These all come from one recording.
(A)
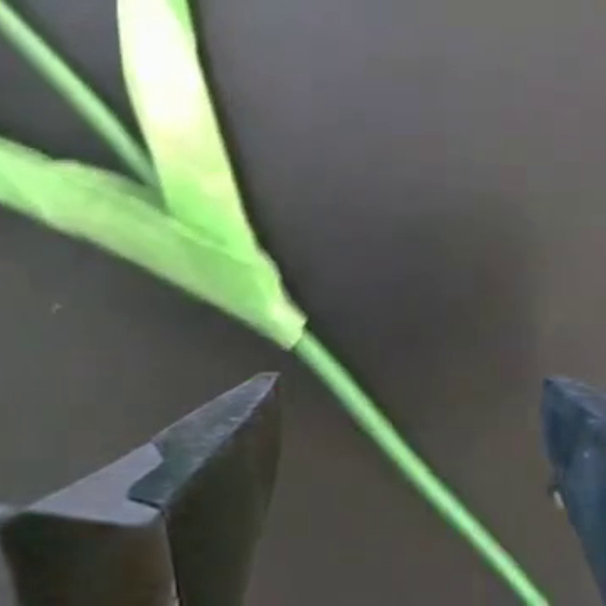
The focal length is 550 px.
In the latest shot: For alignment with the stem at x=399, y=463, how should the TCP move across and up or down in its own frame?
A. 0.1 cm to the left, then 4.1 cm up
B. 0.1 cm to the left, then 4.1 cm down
B.
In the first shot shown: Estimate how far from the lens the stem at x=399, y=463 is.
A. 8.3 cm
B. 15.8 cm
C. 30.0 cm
B.
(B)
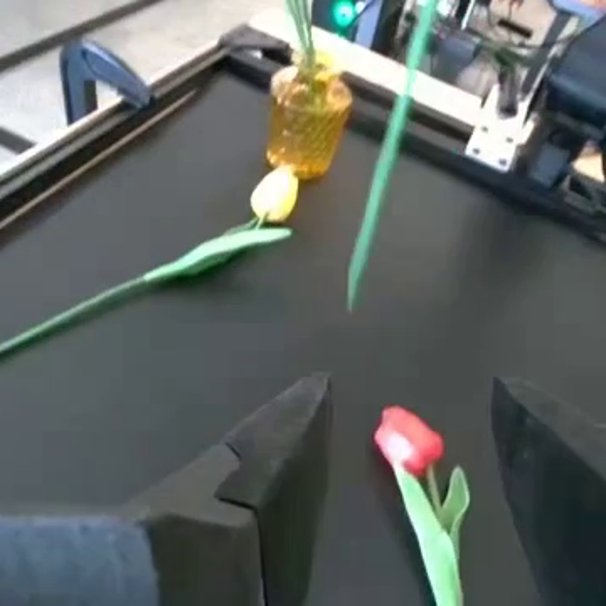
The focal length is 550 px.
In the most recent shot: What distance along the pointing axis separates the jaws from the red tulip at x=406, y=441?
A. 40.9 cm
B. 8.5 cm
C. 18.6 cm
C.
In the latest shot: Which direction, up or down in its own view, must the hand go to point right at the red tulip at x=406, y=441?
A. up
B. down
B.
